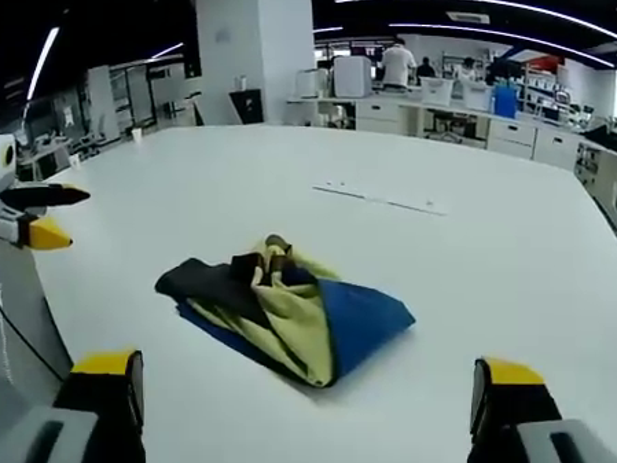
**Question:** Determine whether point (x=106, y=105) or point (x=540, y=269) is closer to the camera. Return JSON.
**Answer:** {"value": "point (x=540, y=269)"}

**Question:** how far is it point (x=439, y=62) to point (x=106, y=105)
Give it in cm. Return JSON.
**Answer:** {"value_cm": 718}

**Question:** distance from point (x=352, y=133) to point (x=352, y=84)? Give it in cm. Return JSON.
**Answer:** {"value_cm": 147}

